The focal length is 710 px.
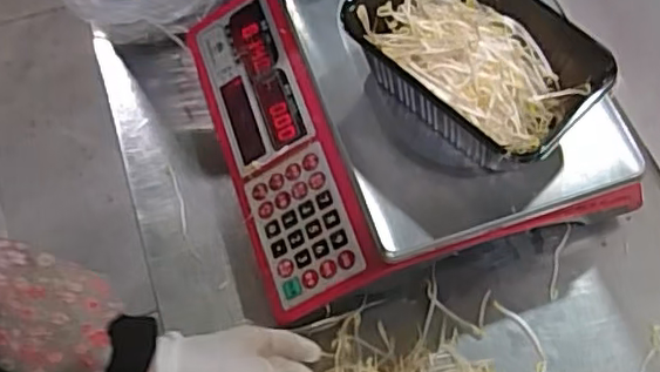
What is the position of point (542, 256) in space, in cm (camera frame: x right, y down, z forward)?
(18.9, 6.3, 61.7)

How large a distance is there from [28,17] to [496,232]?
1.56 m

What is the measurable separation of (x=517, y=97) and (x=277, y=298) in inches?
9.47

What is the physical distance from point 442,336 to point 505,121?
18.9 centimetres

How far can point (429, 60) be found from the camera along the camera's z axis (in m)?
0.52

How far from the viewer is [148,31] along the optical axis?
0.74 meters

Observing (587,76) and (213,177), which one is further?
(213,177)

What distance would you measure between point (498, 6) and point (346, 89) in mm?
134

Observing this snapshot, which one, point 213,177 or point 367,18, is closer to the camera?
point 367,18

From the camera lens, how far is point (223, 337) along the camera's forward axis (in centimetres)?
48.5

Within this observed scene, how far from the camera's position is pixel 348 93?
0.58 metres

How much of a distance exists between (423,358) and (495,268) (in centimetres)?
10.9

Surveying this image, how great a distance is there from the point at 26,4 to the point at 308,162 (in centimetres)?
144.9

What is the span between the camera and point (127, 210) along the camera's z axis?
1.53 m

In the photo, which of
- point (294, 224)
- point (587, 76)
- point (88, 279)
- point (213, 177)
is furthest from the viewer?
point (213, 177)

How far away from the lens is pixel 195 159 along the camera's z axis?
0.66 meters

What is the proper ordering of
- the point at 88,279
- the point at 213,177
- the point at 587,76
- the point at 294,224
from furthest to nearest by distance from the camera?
the point at 213,177
the point at 294,224
the point at 587,76
the point at 88,279

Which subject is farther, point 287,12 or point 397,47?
point 287,12

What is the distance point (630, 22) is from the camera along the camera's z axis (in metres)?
0.65

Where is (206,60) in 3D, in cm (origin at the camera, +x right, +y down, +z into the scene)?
(-11.0, -11.3, 67.3)

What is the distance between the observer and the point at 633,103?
0.67m

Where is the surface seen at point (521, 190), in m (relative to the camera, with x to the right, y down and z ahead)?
(0.144, 0.004, 0.525)

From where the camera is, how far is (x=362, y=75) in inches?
22.96
